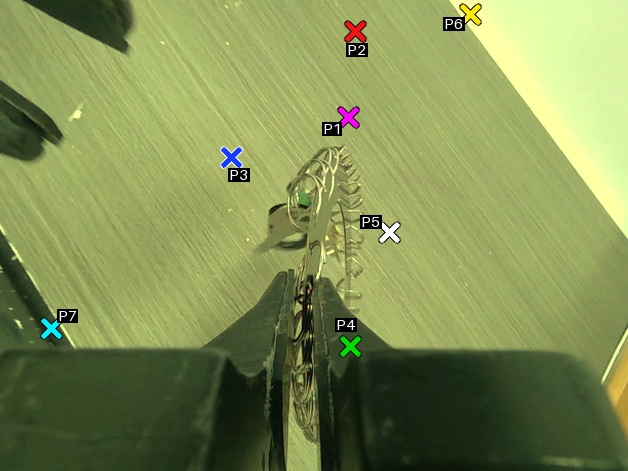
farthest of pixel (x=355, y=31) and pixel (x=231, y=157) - Pixel (x=355, y=31).
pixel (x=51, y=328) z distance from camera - 312 millimetres.
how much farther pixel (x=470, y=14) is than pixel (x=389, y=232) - 198 millimetres.
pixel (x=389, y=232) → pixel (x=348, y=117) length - 152 millimetres.
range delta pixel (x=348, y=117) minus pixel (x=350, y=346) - 413 millimetres.
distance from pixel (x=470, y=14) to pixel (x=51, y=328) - 725 millimetres.
